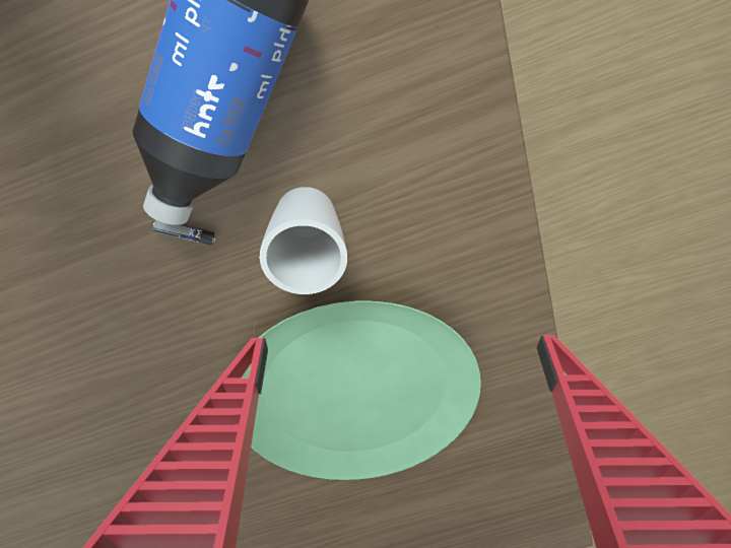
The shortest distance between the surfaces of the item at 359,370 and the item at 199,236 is 8.7 centimeters.
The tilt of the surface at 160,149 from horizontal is 19 degrees.
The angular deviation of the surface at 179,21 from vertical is 47 degrees.
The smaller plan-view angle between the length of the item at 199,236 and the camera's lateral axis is 18 degrees.
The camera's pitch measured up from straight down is 33 degrees.
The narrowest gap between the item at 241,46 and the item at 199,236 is 2.7 centimeters.
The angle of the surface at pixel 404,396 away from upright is 90 degrees.
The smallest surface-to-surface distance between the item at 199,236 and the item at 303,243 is 4.9 centimeters.
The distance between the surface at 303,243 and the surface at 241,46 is 16.1 centimeters.
